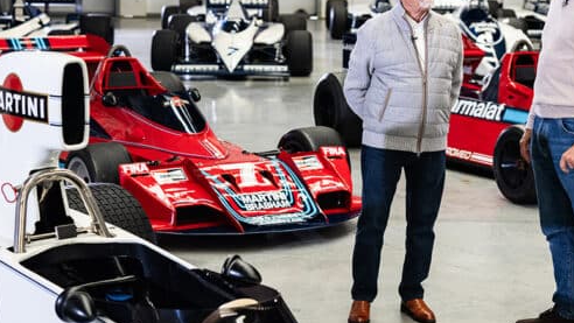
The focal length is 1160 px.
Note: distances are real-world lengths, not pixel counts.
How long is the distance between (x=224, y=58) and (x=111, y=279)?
1164 cm

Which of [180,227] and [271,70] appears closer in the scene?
[180,227]

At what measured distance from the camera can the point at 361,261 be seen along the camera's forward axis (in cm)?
548

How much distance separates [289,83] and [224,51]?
3.20ft

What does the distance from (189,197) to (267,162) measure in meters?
0.70

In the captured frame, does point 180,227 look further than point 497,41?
No

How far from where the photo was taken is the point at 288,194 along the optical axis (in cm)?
713

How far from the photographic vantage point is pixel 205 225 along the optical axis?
22.7 ft

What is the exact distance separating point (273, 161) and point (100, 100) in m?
1.73

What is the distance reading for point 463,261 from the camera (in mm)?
6806

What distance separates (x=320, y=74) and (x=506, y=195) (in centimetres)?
868

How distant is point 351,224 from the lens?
7.68 metres

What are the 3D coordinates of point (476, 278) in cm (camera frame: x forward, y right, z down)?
(646, 104, 64)

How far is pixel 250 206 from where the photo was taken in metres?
6.92

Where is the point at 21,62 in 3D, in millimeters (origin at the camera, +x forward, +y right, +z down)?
(4057, -937, -350)

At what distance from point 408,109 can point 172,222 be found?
2.07 metres

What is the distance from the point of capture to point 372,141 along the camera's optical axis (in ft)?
17.6

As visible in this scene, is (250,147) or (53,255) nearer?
(53,255)

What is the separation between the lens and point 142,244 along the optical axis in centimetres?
401

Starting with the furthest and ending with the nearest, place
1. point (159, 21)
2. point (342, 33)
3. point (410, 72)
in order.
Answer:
1. point (159, 21)
2. point (342, 33)
3. point (410, 72)

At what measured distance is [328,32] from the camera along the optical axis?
2547 cm

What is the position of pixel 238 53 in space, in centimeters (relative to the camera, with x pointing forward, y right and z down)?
(1553, -65, -145)

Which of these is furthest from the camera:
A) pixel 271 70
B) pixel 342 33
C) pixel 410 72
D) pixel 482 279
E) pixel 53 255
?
pixel 342 33
